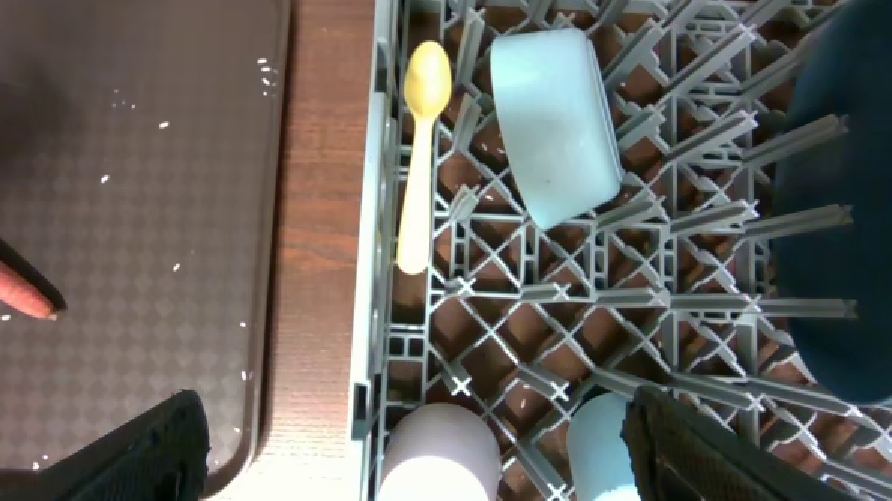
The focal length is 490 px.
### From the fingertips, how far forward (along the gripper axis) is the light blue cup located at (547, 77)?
19.2 cm.

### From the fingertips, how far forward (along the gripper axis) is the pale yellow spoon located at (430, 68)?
28.5 cm.

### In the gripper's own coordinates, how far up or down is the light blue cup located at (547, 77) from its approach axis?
5.0 cm up.

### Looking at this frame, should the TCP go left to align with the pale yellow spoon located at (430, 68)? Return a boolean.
False

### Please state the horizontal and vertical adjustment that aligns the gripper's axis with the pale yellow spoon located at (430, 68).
1.4 cm right and 4.8 cm up.

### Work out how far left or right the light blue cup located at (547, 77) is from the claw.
7.1 cm right.

